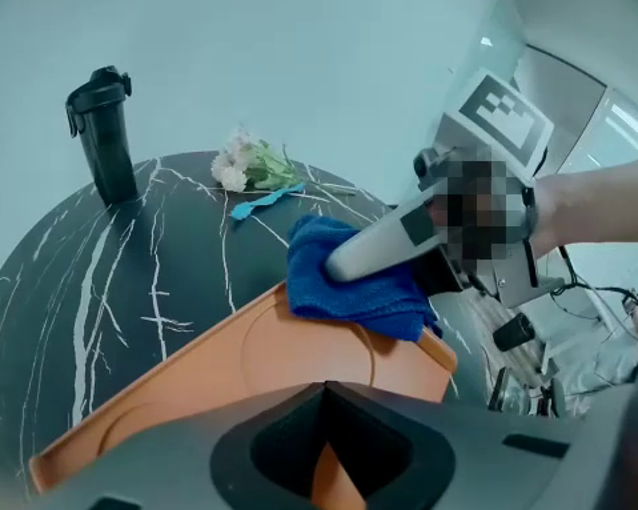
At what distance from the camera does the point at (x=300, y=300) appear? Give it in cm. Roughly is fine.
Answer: approximately 13 cm
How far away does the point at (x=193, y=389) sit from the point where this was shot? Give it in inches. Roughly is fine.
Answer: approximately 3 in
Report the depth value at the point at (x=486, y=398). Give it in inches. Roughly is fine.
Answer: approximately 7 in
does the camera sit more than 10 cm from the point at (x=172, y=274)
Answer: yes
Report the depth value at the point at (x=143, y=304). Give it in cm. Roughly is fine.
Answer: approximately 17 cm
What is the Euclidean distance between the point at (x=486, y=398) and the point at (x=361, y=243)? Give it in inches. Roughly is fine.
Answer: approximately 11 in
